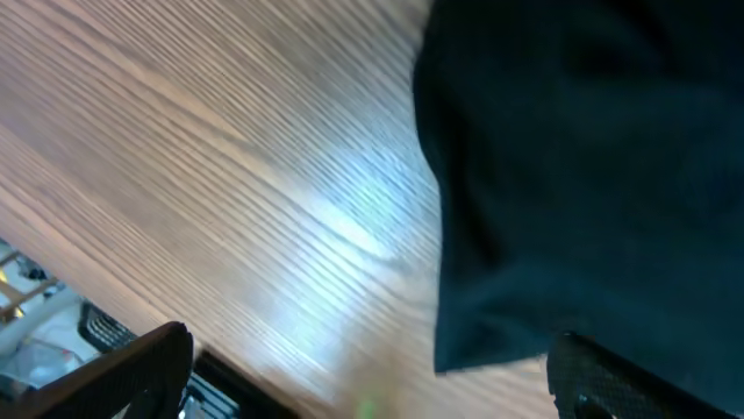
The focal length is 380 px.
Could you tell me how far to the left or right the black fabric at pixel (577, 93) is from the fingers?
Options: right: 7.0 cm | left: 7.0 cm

right: 7.0 cm

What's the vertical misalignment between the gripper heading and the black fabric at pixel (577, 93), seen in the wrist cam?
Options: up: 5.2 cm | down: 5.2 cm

up: 5.2 cm

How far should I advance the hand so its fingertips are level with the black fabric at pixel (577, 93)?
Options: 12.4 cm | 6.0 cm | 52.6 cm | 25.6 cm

6.0 cm

